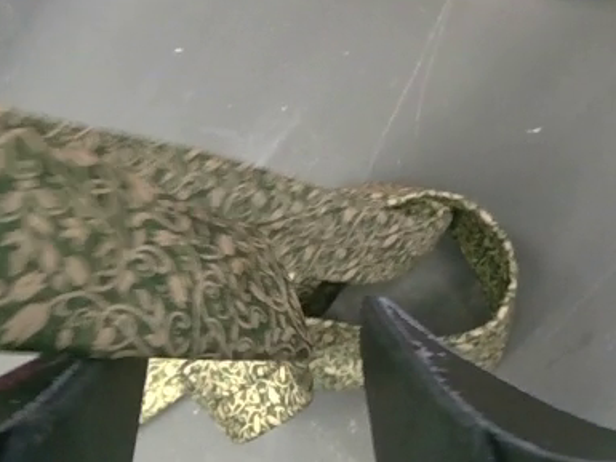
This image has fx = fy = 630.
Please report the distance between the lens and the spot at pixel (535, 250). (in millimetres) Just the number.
316
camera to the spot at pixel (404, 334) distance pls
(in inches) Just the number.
4.6
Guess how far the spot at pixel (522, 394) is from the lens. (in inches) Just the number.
3.6
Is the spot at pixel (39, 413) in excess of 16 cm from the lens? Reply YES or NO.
NO
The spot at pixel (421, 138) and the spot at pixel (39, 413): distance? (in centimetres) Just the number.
29.6
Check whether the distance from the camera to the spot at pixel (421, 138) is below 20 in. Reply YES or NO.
YES
